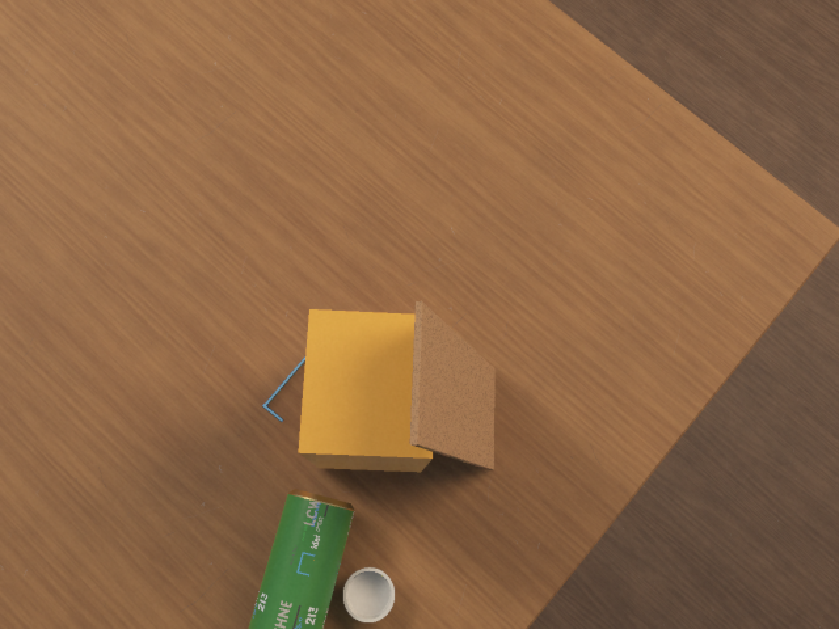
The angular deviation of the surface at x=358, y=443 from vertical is 90 degrees.
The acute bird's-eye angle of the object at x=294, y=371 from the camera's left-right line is 52 degrees.
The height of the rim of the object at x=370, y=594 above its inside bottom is 0.013 m.
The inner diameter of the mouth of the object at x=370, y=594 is 0.035 m.
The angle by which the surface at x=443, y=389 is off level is 70 degrees.
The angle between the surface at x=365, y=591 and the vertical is 90 degrees.
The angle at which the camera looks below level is 75 degrees.
